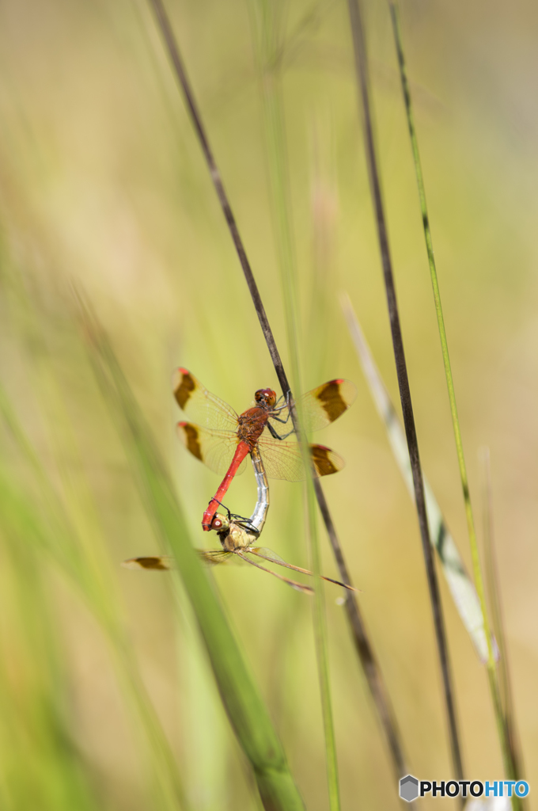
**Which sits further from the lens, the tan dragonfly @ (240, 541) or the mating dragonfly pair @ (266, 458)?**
the mating dragonfly pair

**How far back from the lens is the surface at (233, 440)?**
0.170 m

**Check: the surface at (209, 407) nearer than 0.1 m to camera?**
nope

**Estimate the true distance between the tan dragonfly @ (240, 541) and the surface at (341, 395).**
0.044 m

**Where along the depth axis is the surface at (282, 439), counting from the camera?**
0.159 m

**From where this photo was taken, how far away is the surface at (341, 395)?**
0.146 m

